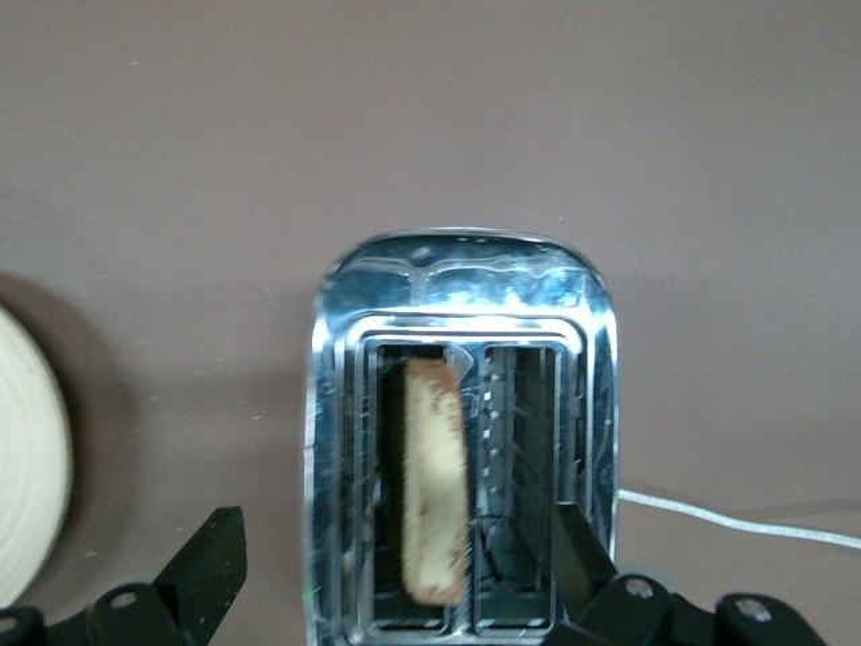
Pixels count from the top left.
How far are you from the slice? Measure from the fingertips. 4.7 cm
